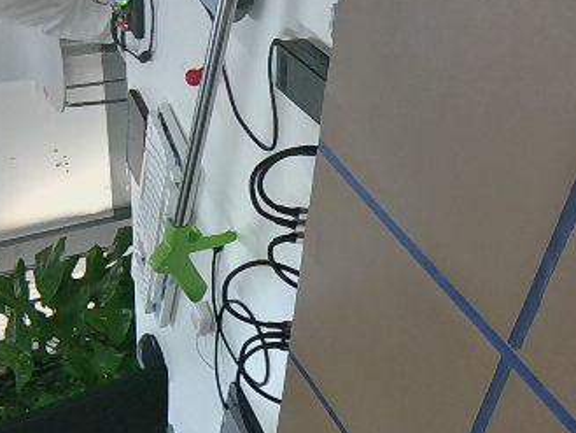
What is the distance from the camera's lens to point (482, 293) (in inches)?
19.50

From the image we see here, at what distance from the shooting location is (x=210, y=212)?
3.627ft

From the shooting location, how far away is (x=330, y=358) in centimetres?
71.1

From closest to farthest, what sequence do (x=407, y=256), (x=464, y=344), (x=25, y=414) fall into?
(x=464, y=344) → (x=407, y=256) → (x=25, y=414)

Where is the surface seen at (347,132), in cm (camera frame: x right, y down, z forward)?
(4.3, -6.1, 59.9)

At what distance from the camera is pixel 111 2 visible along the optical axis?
1214 mm

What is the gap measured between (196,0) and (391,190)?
50.3cm

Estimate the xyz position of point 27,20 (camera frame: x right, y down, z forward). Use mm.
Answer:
(-459, -344, 1503)

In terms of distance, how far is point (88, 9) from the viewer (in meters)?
1.529

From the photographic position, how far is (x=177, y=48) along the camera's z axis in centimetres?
107.6

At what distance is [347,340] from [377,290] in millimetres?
83

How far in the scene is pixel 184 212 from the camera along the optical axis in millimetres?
954

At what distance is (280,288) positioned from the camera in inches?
37.53

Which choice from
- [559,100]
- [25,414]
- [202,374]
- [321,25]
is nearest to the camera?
[559,100]

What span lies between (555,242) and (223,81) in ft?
1.998

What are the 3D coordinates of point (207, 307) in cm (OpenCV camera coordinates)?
(-11.9, 13.4, 120.0)

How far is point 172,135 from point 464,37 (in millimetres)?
720

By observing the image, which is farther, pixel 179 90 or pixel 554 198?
pixel 179 90

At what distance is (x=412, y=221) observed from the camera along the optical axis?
0.549m

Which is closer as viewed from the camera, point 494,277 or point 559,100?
point 559,100

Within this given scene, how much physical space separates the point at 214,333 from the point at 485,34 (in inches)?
33.05

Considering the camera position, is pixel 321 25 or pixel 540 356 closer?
pixel 540 356

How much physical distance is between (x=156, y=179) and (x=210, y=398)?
37.0 centimetres
